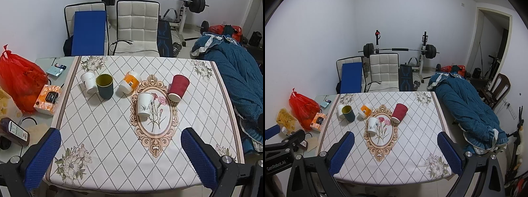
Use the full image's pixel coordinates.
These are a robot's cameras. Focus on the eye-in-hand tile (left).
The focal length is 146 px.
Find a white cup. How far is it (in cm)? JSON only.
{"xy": [88, 82], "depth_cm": 66.2}
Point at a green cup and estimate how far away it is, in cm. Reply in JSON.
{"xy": [104, 86], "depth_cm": 64.3}
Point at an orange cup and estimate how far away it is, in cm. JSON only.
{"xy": [130, 83], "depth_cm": 64.4}
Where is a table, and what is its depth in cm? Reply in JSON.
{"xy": [167, 180], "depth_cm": 44.0}
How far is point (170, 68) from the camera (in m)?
0.784
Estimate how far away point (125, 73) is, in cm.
76.3
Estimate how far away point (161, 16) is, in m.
2.250
